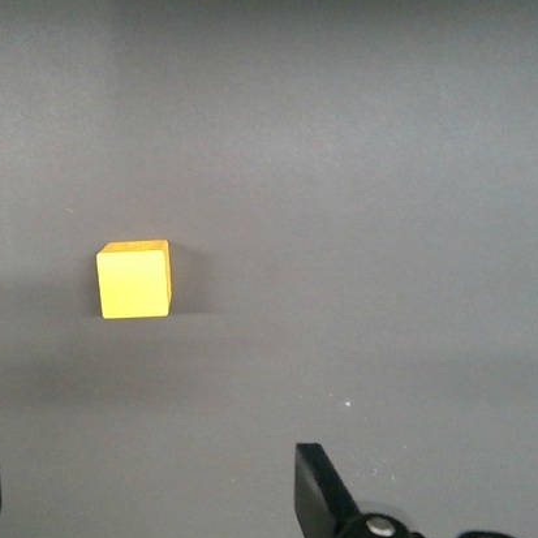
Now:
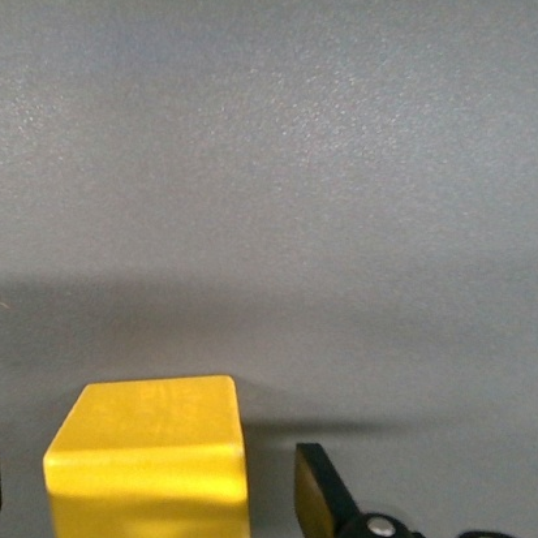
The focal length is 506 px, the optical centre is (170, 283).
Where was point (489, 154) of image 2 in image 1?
[260, 157]
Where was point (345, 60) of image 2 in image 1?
[203, 119]
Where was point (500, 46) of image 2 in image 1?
[263, 115]
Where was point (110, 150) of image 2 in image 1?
[111, 152]
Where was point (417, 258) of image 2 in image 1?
[233, 198]
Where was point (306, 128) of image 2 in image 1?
[188, 145]
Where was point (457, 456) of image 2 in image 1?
[251, 280]
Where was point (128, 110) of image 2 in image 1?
[118, 136]
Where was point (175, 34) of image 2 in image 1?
[137, 107]
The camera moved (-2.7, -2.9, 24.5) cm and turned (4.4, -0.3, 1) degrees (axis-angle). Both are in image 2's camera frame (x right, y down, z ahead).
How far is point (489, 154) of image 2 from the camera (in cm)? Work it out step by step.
In image 1: (260, 157)
Lens distortion: small
With the camera's turn undone = (260, 157) rotated by (-4.4, 0.3, -1) degrees = (259, 196)
Parallax in x = 259 - 489 = -230 px
Pixels from centre = 259 - 170 = 89 px
Depth = (focal length * move right - pixels from centre * move ahead) / parallax = (506 * (-2.7) - 89 * 24.5) / (-230) = (-1366.2 - 2180.5) / (-230) = -3546.7 / (-230) = 15.4 cm
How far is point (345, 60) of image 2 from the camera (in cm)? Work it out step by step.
In image 1: (203, 119)
Lens distortion: small
With the camera's turn undone = (203, 119) rotated by (-4.4, 0.3, -1) degrees = (202, 160)
Parallax in x = 202 - 345 = -143 px
Pixels from centre = 202 - 170 = 32 px
Depth = (focal length * move right - pixels from centre * move ahead) / parallax = (506 * (-2.7) - 32 * 24.5) / (-143) = (-1366.2 - 784) / (-143) = -2150.2 / (-143) = 15.0 cm
